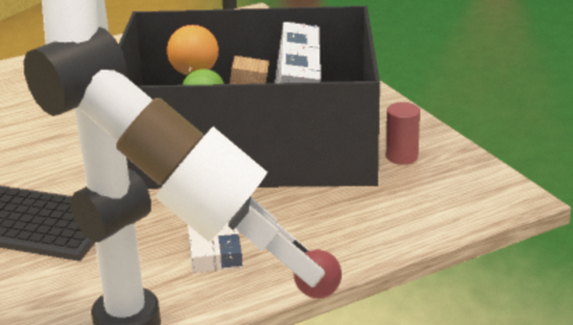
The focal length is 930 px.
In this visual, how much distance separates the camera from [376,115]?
1.336m

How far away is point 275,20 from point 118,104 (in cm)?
81.6

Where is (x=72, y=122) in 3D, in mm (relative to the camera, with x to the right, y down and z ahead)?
(-370, -69, 1598)

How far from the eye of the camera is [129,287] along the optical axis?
3.545 ft

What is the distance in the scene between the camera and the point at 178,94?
4.343 feet

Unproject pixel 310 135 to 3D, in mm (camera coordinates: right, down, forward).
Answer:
(34, -40, 1354)

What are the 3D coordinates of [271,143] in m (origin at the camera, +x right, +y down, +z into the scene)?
(-0.023, -0.028, 1.362)

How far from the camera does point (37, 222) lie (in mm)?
1305

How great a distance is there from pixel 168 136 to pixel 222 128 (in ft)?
1.833

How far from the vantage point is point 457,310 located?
244.6cm

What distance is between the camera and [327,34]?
62.56 inches

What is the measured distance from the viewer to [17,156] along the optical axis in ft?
4.928

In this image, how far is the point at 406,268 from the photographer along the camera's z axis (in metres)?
1.230

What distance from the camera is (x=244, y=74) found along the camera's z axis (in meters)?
1.418

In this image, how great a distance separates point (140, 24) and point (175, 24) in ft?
0.199
